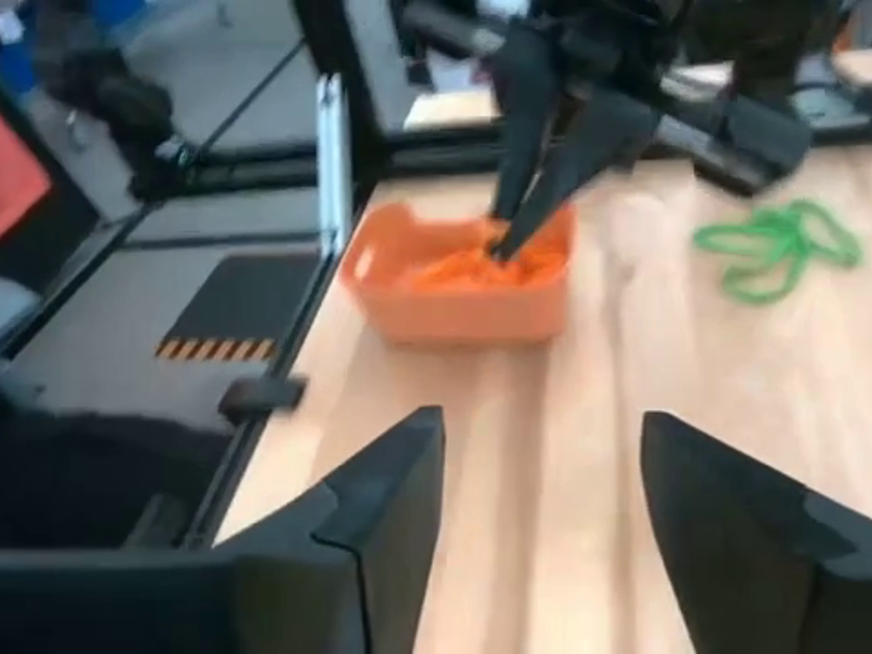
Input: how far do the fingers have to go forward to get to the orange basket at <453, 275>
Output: The orange basket at <453, 275>: 0.313m.
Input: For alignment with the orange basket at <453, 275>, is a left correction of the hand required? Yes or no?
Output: yes
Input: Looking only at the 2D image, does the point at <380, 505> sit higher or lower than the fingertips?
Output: The point at <380, 505> is lower in the 2D image.
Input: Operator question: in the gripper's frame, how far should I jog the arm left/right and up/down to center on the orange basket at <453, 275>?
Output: It's 0.039m left and 0.056m down.
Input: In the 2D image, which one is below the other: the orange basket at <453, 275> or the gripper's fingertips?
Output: In the 2D image, the gripper's fingertips are below the orange basket at <453, 275>.
